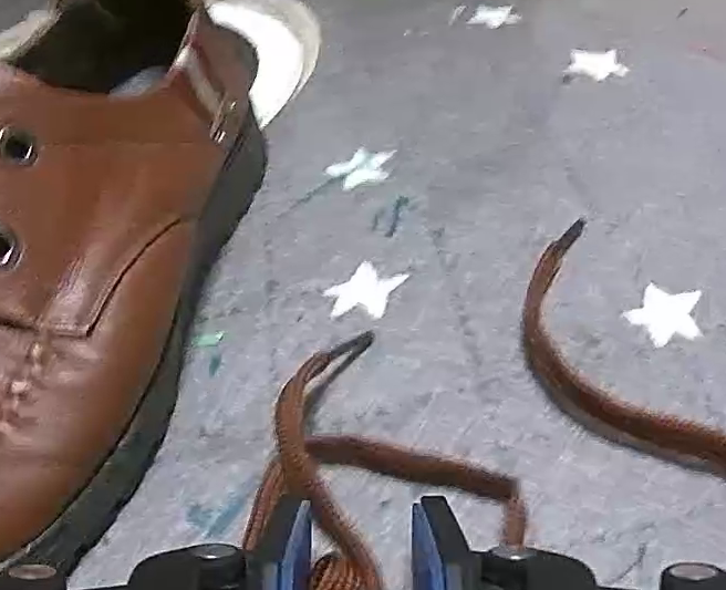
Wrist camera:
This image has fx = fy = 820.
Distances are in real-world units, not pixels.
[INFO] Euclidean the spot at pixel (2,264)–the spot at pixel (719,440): 7.1 inches.
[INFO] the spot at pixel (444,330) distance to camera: 9.1 inches.
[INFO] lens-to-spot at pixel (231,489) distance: 7.8 inches.
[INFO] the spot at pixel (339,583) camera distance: 6.6 inches.
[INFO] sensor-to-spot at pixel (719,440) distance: 7.1 inches.
